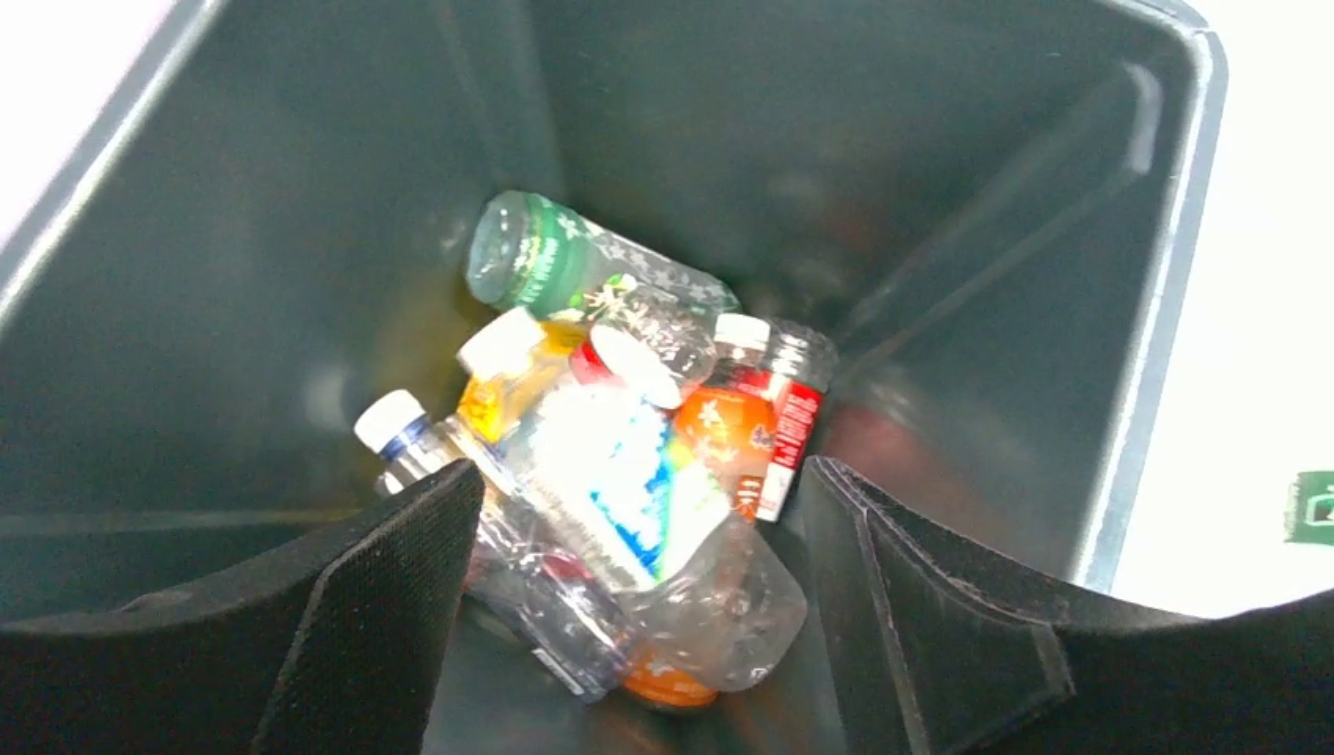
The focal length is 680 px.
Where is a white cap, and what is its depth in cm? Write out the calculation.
Pixel: (395, 409)
Edge pixels: (360, 441), (413, 396)
Size in the image = √((413 - 360)² + (441 - 396)²) = 70 px
Actual size ≈ 3.4 cm
Distance from the camera = focal length · actual size / size in the image = 680 · 3.4 / 70 = 33.0 cm
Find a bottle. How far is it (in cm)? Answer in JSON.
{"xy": [552, 266], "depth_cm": 34.6}
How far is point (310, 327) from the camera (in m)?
0.273
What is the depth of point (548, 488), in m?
0.289
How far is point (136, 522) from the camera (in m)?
0.220
